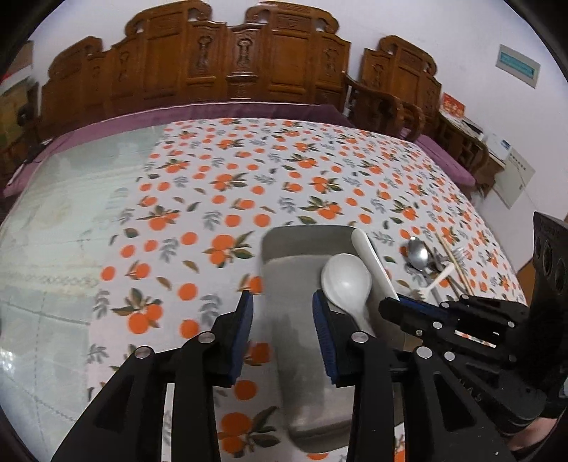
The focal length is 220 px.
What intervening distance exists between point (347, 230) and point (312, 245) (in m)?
0.044

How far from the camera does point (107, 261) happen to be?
217 mm

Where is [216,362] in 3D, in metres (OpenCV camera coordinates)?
(-0.023, 0.042, 0.065)

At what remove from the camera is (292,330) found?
20.7 centimetres

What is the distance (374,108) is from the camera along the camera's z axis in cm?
77.6

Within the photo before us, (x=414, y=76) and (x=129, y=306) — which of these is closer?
(x=129, y=306)

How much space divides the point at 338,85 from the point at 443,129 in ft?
2.778

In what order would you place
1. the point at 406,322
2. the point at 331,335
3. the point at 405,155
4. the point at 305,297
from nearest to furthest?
1. the point at 331,335
2. the point at 406,322
3. the point at 305,297
4. the point at 405,155

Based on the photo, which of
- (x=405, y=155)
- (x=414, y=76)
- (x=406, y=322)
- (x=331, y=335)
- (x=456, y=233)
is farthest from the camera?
(x=414, y=76)

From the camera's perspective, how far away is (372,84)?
1013mm

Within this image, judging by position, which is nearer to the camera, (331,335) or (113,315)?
(331,335)

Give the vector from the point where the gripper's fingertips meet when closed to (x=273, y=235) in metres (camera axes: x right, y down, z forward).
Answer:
(-0.010, -0.041, 0.091)

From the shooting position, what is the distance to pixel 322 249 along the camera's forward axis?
25.4cm

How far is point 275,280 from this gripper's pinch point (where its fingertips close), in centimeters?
11.0

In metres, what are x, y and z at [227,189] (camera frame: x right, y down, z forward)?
(-0.088, -0.082, 0.328)

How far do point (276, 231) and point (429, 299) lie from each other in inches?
9.19

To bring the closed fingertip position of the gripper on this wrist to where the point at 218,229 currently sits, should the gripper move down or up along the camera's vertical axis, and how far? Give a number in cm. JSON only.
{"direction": "up", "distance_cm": 5.1}

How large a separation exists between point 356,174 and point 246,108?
0.762 meters

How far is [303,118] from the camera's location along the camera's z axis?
89.4cm

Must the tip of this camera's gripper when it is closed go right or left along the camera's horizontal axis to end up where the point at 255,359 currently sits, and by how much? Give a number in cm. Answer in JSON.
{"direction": "left", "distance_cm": 2.7}

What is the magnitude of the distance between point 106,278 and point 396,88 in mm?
1642

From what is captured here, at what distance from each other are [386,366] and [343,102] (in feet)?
4.349

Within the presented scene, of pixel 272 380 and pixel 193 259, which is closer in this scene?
pixel 272 380

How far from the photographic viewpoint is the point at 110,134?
0.670 m

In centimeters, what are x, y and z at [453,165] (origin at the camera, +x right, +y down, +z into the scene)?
(95.7, -43.3, 89.6)

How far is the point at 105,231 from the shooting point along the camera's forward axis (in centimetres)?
24.7

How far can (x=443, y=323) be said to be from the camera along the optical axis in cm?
10.8
